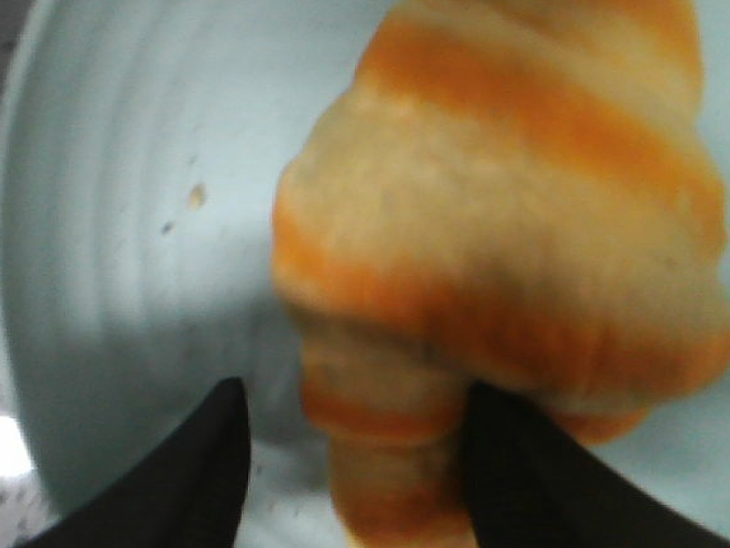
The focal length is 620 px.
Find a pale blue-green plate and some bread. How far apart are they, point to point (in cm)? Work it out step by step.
Pale blue-green plate: pixel (118, 190), depth: about 12.9 cm
Bread: pixel (511, 215), depth: about 9.8 cm
Offset across the image: about 7.4 cm
Depth offset = 12.9 - 9.8 = 3.1 cm
Distance = sqrt(offset across the image^2 + depth offset^2) = sqrt(7.4^2 + 3.1^2) = 8.0 cm
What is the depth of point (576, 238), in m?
0.098
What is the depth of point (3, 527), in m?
0.137
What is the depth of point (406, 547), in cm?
11.0
